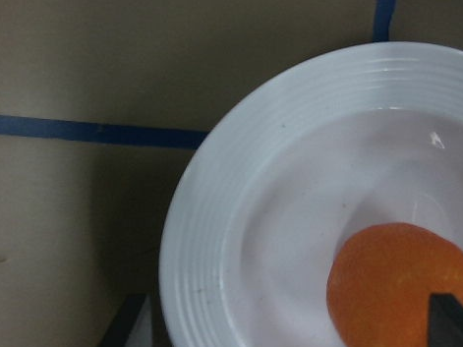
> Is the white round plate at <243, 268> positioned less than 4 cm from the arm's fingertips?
nope
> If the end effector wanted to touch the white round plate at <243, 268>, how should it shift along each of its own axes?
left 1.7 cm; down 2.5 cm; forward 9.4 cm
